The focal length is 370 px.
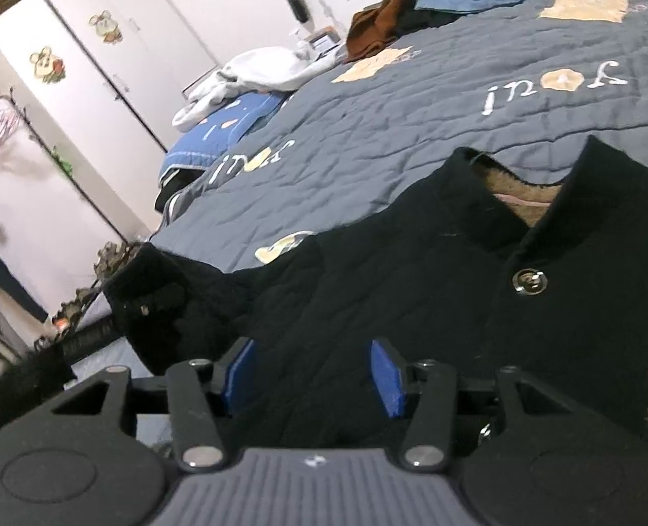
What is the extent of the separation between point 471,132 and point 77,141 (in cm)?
197.5

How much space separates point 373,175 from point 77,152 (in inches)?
75.18

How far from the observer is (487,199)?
0.712 feet

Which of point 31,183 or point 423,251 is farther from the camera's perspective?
point 31,183

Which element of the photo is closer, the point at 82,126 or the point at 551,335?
the point at 551,335

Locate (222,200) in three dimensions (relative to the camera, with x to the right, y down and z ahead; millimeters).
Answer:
(-184, -112, 658)

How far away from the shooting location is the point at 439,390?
0.08m

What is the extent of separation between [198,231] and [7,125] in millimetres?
1876

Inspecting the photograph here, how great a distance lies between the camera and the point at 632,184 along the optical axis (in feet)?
0.56

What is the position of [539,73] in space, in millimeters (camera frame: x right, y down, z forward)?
(286, -247, 391)

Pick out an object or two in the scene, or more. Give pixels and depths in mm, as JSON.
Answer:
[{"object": "metal snap", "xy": [530, 280], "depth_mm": 189}, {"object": "jacket", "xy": [446, 282], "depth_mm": 228}, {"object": "bed", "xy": [471, 119], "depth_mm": 404}]

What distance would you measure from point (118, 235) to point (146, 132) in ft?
2.22

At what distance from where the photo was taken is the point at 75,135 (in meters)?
1.59

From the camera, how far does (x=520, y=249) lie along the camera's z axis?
196 millimetres

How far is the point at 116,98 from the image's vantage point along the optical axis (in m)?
1.74

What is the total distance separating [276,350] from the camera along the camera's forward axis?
24.9 cm

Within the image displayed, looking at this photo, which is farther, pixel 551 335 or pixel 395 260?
pixel 395 260

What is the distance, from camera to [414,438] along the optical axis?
63 millimetres
